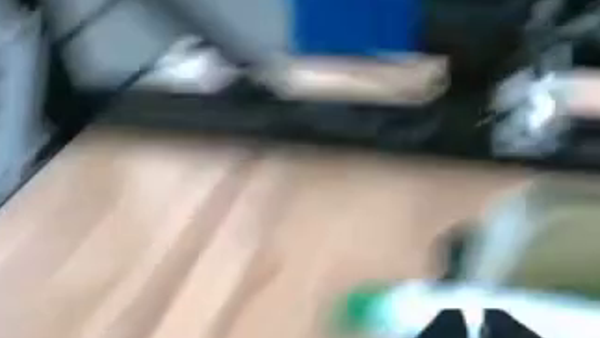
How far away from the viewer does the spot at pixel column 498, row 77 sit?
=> Approximately 46.6 cm
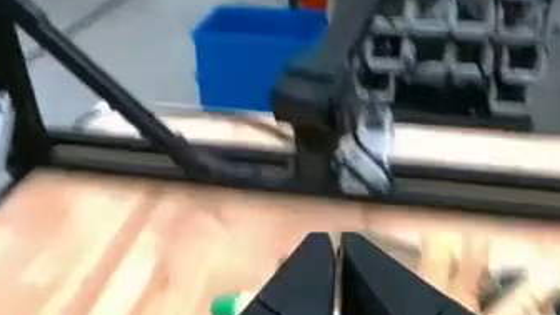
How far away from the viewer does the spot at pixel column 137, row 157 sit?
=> Approximately 68.3 cm
